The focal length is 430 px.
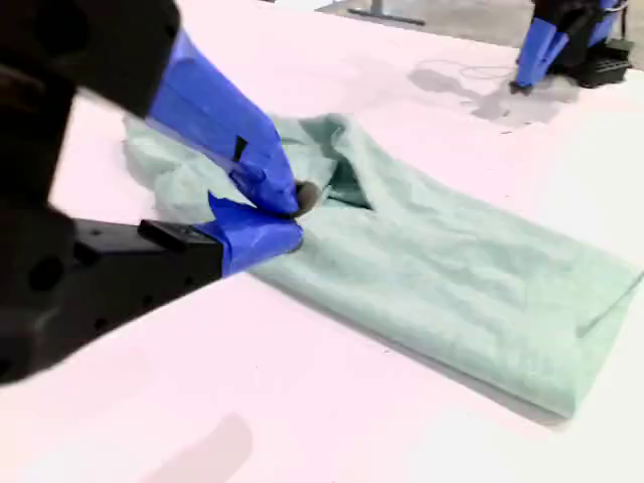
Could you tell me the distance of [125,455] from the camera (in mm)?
141

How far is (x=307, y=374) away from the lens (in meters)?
0.164

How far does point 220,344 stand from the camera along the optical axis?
174 millimetres

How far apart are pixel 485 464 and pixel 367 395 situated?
1.71 inches

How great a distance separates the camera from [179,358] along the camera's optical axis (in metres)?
0.169

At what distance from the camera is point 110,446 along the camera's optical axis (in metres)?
0.143

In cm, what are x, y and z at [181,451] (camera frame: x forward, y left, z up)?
(14.2, 5.2, -7.7)

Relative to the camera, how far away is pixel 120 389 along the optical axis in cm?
15.8

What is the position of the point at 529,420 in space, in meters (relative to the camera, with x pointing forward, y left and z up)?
(0.153, -0.064, -0.071)

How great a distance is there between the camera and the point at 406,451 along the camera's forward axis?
144mm

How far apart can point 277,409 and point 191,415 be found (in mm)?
29

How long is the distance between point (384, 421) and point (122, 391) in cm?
9.4

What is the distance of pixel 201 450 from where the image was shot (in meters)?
0.143

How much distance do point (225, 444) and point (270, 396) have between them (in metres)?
0.021

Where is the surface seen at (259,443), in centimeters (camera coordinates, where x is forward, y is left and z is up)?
(14.5, 2.8, -7.6)

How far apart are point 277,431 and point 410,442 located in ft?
0.146

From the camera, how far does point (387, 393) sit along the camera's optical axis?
0.159 m

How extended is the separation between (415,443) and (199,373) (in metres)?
0.082
